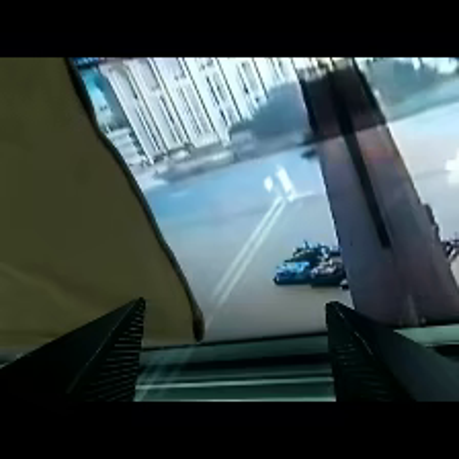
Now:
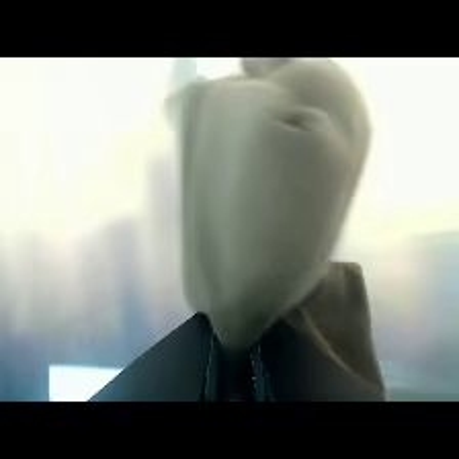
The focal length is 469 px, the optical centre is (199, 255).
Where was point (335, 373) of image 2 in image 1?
on the gripper
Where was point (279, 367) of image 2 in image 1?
on the gripper
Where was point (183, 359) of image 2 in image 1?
on the gripper
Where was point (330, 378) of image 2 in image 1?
on the gripper
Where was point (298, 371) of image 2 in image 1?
on the gripper
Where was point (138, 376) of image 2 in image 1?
on the gripper
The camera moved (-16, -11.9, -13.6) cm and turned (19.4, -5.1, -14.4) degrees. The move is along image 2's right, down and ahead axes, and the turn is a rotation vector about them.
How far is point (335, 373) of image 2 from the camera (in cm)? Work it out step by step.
In image 1: it moves with the camera, so can't triangulate
Depth: about 11.4 cm
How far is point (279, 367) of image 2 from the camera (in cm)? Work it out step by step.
In image 1: it moves with the camera, so can't triangulate
Depth: about 11.9 cm
